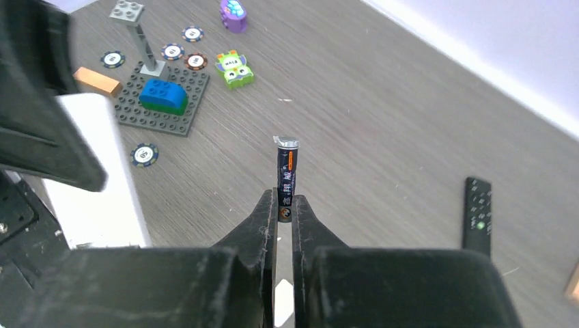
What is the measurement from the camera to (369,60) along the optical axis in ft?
1.90

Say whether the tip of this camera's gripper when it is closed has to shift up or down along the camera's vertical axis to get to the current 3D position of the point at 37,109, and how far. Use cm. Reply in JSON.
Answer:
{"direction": "up", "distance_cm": 5.1}

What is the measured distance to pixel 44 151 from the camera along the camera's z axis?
7.29 inches

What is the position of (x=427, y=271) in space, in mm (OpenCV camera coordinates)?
(15, 12, 33)

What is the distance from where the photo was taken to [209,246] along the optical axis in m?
0.40

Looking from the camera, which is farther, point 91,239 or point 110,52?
point 110,52

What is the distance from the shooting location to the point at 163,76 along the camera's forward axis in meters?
0.48

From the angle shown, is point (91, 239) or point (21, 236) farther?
point (21, 236)

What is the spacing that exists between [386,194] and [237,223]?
0.23 m

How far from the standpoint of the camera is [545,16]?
1.601 ft

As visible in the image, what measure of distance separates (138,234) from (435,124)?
1.637 ft

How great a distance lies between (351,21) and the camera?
24.55 inches

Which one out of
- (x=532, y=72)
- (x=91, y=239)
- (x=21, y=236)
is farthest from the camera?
(x=532, y=72)

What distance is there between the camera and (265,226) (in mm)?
96

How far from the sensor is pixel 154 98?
44.0 centimetres

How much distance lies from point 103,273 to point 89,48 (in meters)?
0.64

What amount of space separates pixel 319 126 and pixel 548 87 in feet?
1.46

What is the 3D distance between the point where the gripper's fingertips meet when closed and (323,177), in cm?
31.6

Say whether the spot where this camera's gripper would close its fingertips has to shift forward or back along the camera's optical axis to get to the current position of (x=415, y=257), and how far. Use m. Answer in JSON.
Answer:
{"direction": "back", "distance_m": 0.115}

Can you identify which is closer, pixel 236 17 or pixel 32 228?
pixel 32 228

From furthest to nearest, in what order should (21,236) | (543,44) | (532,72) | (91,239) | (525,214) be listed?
(532,72) → (543,44) → (525,214) → (21,236) → (91,239)

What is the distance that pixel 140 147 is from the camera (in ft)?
1.48

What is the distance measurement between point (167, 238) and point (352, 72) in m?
0.43

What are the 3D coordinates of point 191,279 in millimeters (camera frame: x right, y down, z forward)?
(-11, 13, 32)

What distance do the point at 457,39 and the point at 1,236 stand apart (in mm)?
829

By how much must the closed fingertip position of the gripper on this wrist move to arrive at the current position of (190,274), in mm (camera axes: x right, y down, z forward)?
(-8, -5, -117)

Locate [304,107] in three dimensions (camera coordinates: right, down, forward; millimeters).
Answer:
(23, -100, 515)
